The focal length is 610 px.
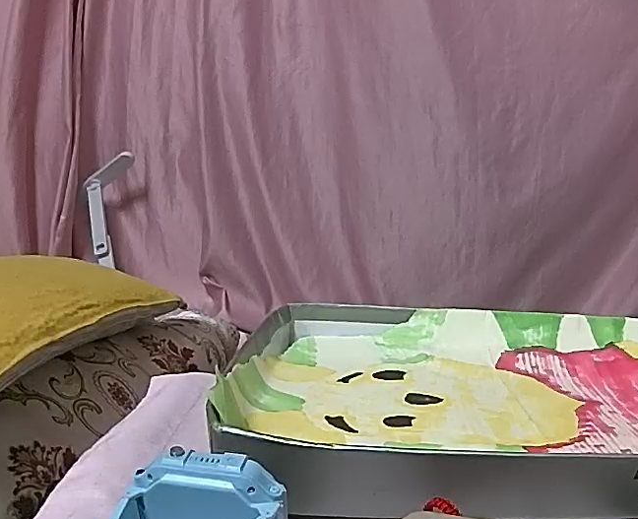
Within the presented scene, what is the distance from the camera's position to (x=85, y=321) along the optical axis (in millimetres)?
656

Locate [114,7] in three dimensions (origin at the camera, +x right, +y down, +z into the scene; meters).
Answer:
(-0.519, -0.654, 1.381)

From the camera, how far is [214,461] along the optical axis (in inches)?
7.43

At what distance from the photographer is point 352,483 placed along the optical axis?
0.21 meters

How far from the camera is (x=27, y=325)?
0.55 metres

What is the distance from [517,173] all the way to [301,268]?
0.53 m

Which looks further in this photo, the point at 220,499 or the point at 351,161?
the point at 351,161

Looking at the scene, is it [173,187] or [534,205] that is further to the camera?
[173,187]

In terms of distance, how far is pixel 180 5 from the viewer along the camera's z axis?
1357mm

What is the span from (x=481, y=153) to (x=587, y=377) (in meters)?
0.97

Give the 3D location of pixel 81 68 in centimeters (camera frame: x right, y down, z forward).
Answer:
(-59.0, -49.6, 138.1)

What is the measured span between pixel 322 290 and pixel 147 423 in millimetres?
1103

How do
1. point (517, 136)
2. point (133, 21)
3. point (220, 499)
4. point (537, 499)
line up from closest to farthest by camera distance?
1. point (220, 499)
2. point (537, 499)
3. point (517, 136)
4. point (133, 21)

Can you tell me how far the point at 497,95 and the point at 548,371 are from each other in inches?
39.24

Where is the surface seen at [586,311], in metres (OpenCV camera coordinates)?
(0.623, 0.105, 1.323)

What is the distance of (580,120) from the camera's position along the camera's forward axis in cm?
125.3

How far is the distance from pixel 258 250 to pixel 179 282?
0.21 meters

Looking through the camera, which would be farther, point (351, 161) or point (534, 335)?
point (351, 161)

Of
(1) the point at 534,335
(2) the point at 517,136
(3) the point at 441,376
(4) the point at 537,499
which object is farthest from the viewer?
(2) the point at 517,136

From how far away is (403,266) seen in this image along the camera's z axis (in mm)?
1371

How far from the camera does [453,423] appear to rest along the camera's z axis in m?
0.31

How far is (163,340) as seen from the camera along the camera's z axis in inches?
36.44

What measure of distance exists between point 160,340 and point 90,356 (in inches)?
7.61
